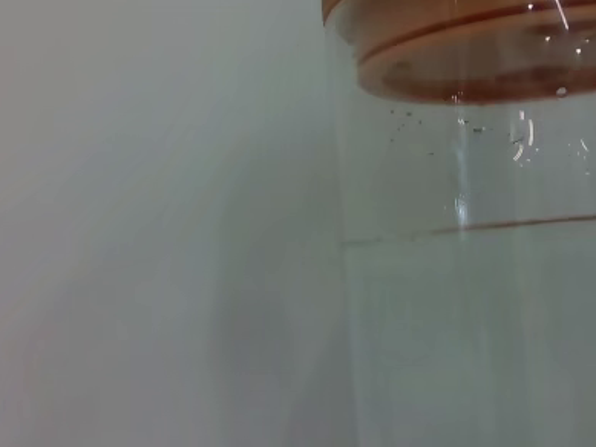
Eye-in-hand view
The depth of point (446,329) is 26.3 centimetres.
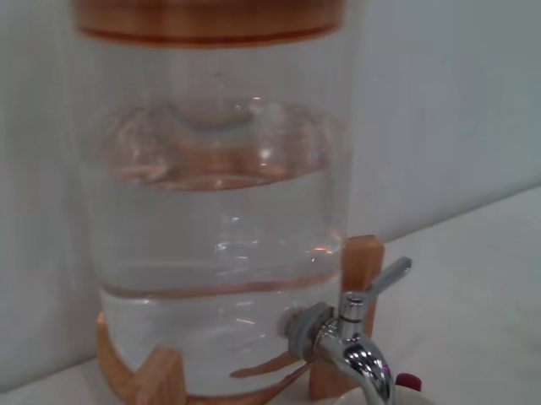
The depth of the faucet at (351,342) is 26.5 centimetres.
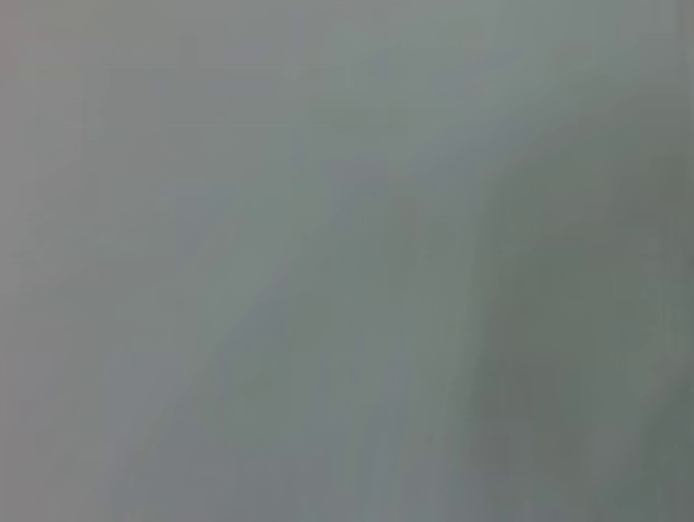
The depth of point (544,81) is 41.3 centimetres.
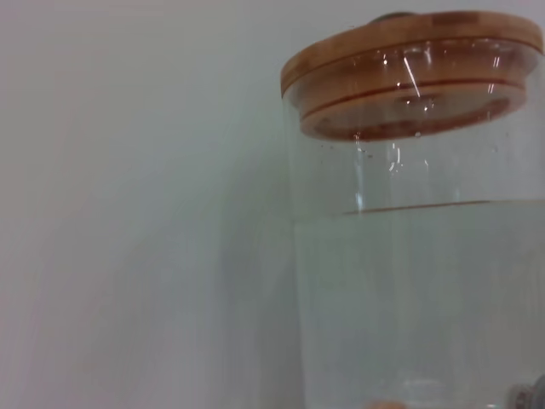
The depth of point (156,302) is 37.7 centimetres.
